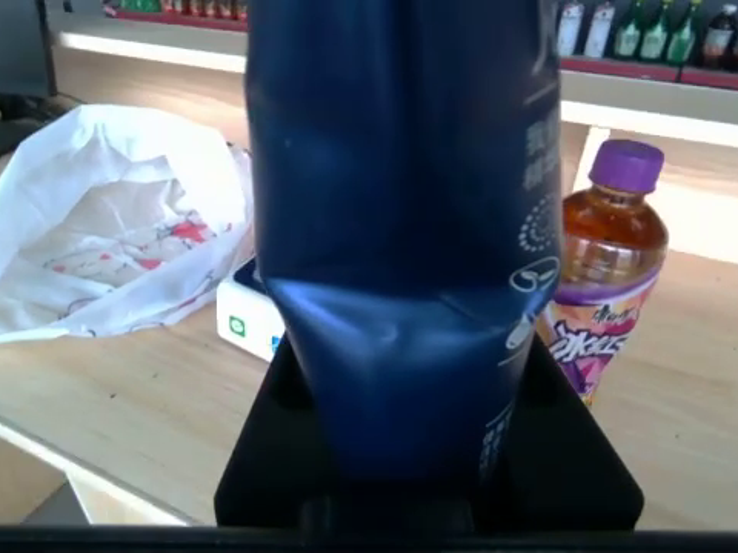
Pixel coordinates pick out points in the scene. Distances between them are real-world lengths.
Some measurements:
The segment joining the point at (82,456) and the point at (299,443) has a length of 35.2 cm.
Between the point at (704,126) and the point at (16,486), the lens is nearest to the point at (704,126).
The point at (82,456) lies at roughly 35.2 cm from the camera.
